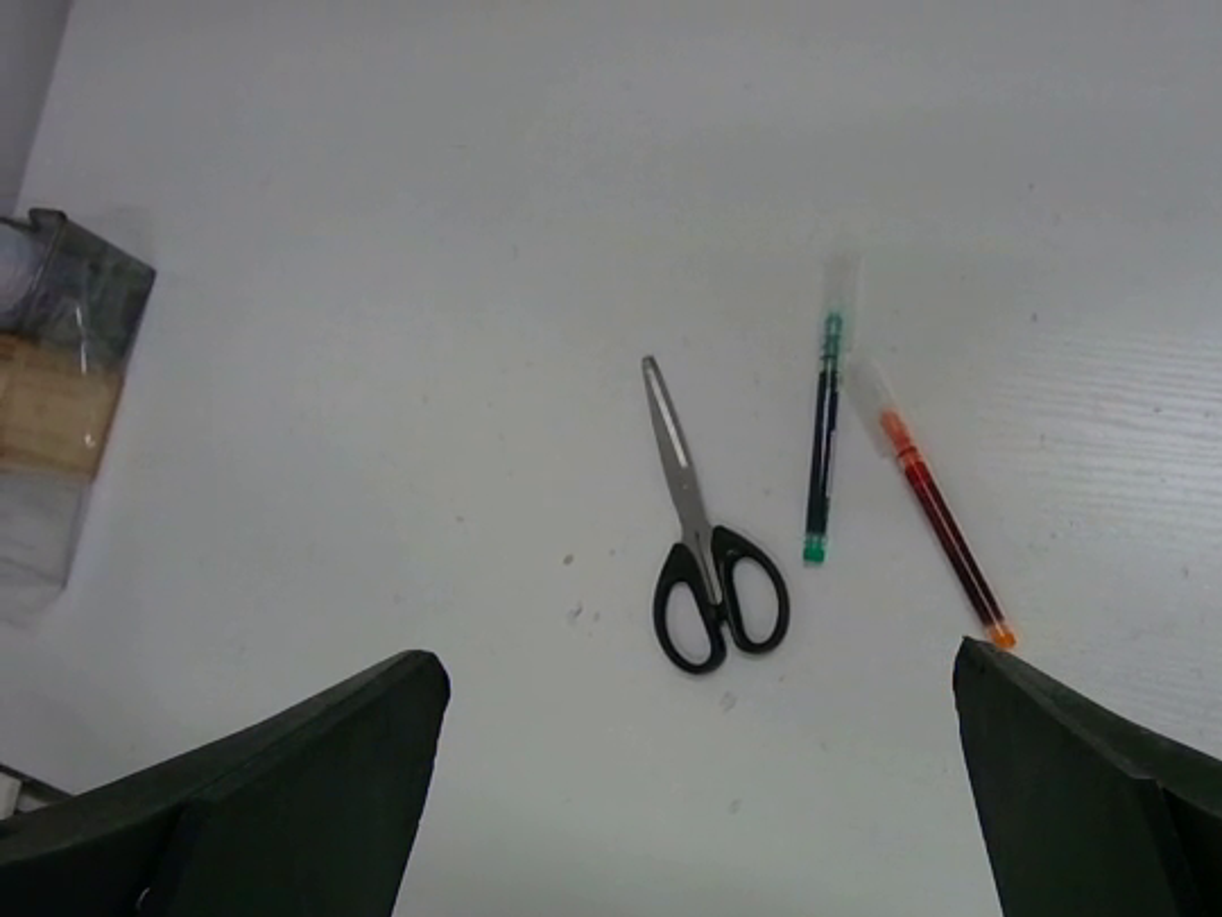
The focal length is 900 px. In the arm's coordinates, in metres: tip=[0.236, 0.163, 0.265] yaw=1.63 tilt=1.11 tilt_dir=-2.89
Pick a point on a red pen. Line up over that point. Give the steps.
Red pen: pixel (867, 386)
Where the gripper would land: (926, 705)
Gap right in the image: about -0.017 m
Gap up in the image: about 0.139 m
Image right, in the arm's axes = (cos(yaw), sin(yaw)) = (cos(1.63), sin(1.63)) = (-0.059, 0.998)
Image up, in the arm's axes = (-sin(yaw), cos(yaw)) = (-0.998, -0.059)
Move = gap right * image right + gap up * image up = -0.017 * (-0.059, 0.998) + 0.139 * (-0.998, -0.059) = (-0.138, -0.025) m
Goal = tip + move = (0.236, 0.163) + (-0.138, -0.025) = (0.098, 0.138) m
Length of the move = sqrt((-0.138)^2 + (-0.025)^2) = 0.140 m
Lined up before the move (within 0.02 m)? 0.140 >= 0.02, so no
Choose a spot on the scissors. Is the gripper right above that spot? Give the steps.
Scissors: pixel (702, 564)
Where the gripper would land: (926, 705)
Gap right in the image: about -0.095 m
Gap up in the image: about 0.065 m
Image right, in the arm's axes = (cos(yaw), sin(yaw)) = (cos(1.63), sin(1.63)) = (-0.059, 0.998)
Image up, in the arm's axes = (-sin(yaw), cos(yaw)) = (-0.998, -0.059)
Move = gap right * image right + gap up * image up = -0.095 * (-0.059, 0.998) + 0.065 * (-0.998, -0.059) = (-0.059, -0.099) m
Goal = tip + move = (0.236, 0.163) + (-0.059, -0.099) = (0.177, 0.064) m
Length of the move = sqrt((-0.059)^2 + (-0.099)^2) = 0.115 m
Lined up (within 0.02 m)? 0.115 >= 0.02, so no
